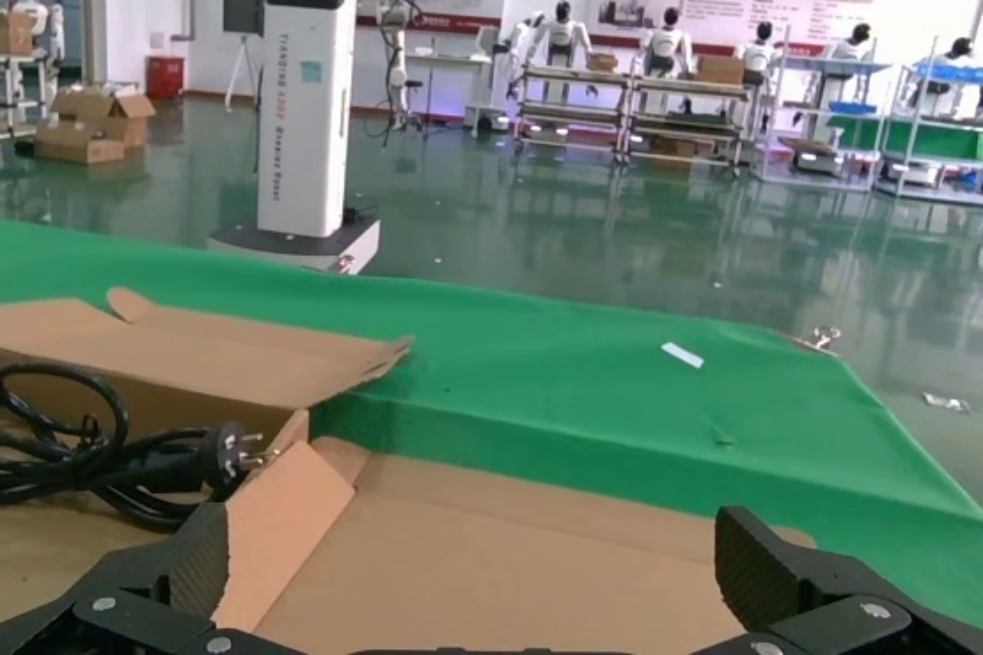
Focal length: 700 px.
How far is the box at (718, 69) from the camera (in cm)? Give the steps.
True size ≈ 36.4 cm
Edge pixels: (697, 67), (743, 72)
Apparent size = √((743 − 697)² + (72 − 67)²) = 46 px
Depth = focal length × true size / apparent size = 700 × 36.4 / 46 = 553.9 cm
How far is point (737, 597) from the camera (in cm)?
13.9
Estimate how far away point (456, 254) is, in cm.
346.4
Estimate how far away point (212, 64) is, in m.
7.01
